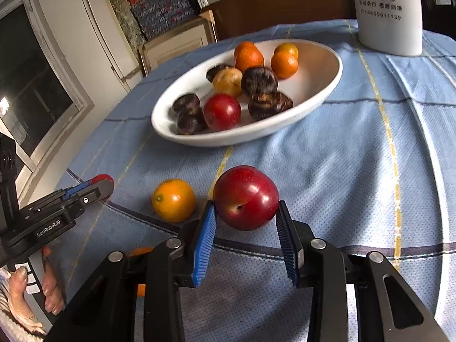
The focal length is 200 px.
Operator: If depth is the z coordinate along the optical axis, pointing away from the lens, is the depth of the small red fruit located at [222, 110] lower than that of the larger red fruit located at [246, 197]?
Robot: no
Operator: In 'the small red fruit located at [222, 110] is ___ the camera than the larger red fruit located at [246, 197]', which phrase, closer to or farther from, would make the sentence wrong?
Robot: closer to
